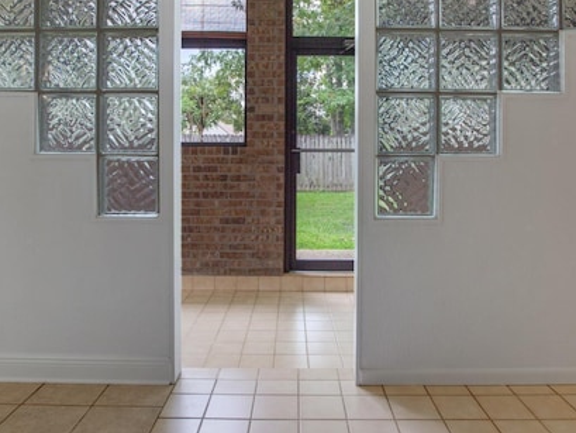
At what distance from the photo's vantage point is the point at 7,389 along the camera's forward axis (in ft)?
8.47

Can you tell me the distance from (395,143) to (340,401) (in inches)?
47.5

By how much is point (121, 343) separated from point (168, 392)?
0.32 metres

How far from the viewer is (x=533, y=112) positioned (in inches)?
104

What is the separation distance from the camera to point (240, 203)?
15.3 feet

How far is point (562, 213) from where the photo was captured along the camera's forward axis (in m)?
2.69

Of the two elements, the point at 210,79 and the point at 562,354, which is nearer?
the point at 562,354

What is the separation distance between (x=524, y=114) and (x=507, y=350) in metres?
1.11

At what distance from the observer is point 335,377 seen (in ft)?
9.25

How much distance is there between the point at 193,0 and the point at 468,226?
3105mm

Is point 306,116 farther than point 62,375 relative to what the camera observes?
Yes

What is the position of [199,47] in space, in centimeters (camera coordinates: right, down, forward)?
(-75, -142, 458)

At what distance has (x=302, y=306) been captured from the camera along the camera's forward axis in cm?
421

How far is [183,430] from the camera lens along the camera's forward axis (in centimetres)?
225

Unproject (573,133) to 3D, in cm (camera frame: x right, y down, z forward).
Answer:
(134, -39, 266)

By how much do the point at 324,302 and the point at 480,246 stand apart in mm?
1858

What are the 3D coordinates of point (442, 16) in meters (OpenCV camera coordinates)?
(0.73, -0.95, 2.63)

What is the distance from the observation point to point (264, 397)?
2578 mm

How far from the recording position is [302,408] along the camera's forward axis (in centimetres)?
247

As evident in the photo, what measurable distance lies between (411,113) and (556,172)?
2.39 ft
